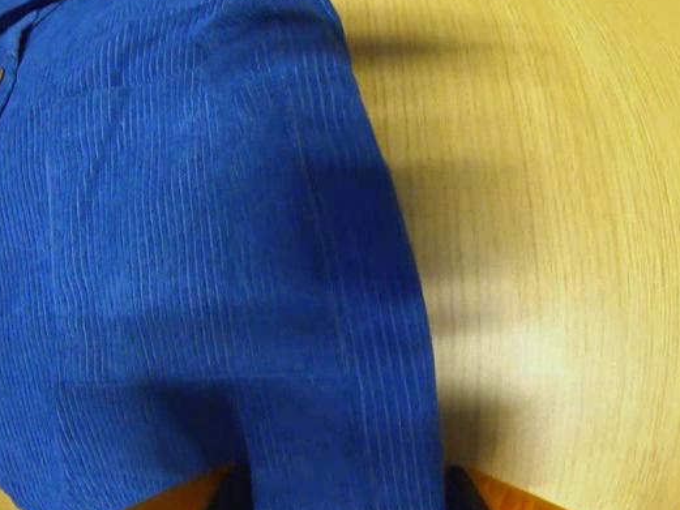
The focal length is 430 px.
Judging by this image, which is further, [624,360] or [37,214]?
[37,214]

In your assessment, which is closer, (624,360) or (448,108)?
(624,360)

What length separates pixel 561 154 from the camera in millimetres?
136

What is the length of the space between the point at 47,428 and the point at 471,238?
19.4cm

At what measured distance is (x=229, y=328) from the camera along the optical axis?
0.13 meters

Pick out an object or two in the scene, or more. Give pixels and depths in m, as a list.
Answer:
- shirt (165, 239): 0.140 m
- table (648, 226): 0.127 m

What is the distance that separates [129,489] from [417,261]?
14.8cm

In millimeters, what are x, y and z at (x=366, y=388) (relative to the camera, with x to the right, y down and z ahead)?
(8, 46, 123)

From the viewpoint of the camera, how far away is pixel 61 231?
0.15 metres

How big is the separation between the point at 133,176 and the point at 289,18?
95 millimetres

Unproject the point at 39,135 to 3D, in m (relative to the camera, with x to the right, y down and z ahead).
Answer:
(-0.141, -0.072, 0.156)

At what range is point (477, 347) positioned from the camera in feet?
0.42

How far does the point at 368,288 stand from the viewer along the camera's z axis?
0.13m

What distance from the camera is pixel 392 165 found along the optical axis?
143 mm

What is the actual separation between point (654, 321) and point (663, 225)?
1.68 inches

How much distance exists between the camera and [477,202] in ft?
0.45

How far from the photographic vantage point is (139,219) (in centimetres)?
14.3
